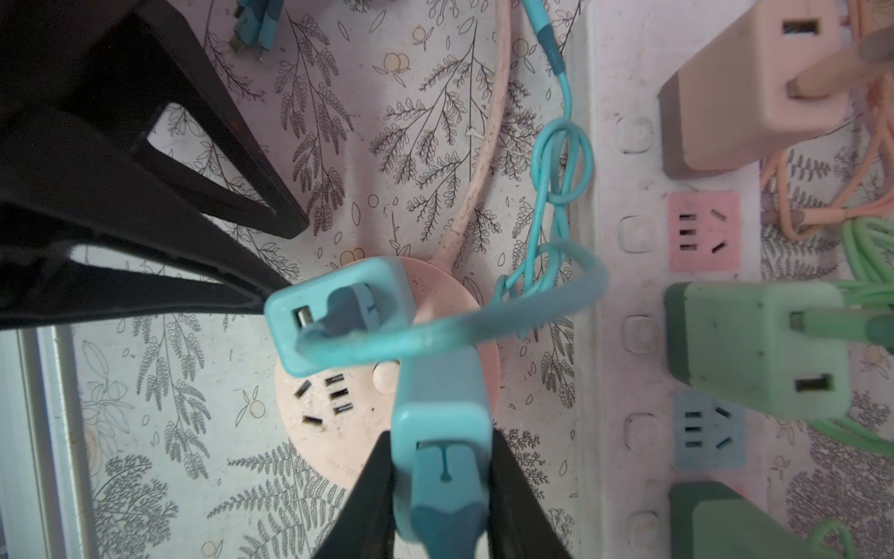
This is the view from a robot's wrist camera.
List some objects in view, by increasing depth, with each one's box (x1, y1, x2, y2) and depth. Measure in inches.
green charger: [665, 282, 887, 420]; 3.8 in
pink charger: [659, 0, 847, 179]; 4.2 in
green charger: [670, 482, 855, 559]; 4.9 in
round pink power socket: [275, 257, 501, 491]; 5.3 in
white power strip: [565, 0, 767, 559]; 5.5 in

